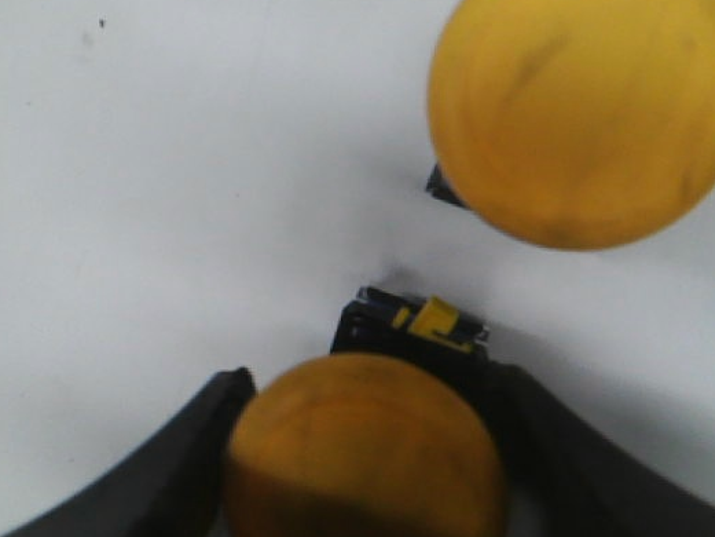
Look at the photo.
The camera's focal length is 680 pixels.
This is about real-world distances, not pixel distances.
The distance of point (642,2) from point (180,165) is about 11 cm.
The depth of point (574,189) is 8 cm.
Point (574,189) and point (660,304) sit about 9 cm from each other.
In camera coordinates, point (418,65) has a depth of 15 cm.
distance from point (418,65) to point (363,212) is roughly 4 cm
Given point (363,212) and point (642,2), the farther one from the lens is point (363,212).
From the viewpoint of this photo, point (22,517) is 18 cm away.
